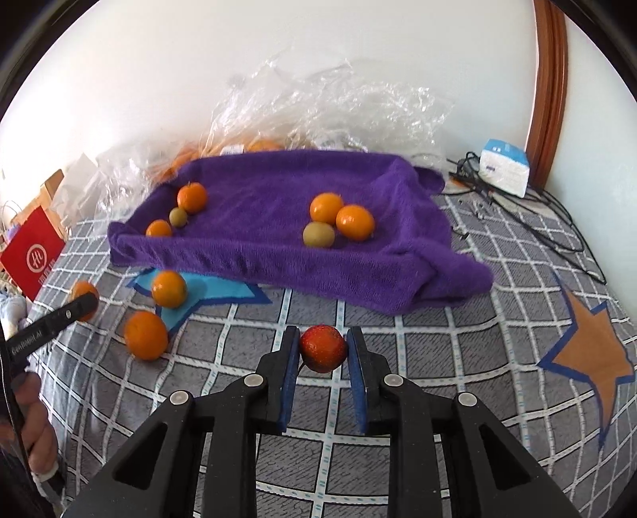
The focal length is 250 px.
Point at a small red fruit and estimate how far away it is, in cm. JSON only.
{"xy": [323, 348], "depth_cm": 10.1}
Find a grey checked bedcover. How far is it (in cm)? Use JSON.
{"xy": [366, 450], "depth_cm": 11.1}
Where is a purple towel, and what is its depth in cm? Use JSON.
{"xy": [279, 247], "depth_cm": 17.6}
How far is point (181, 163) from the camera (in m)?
0.385
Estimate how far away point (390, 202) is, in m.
0.244
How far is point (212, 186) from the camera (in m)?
0.328
